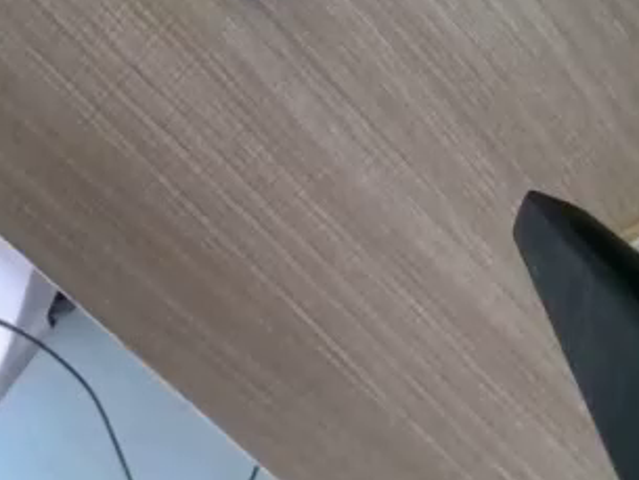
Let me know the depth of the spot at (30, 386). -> Looks like 1.144 m.
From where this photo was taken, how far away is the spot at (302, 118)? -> 0.258 m or so.
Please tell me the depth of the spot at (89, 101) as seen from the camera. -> The camera is 0.247 m from the spot at (89, 101).
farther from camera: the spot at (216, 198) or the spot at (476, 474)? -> Probably the spot at (476, 474).
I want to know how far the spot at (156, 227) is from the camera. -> The depth is 0.265 m.
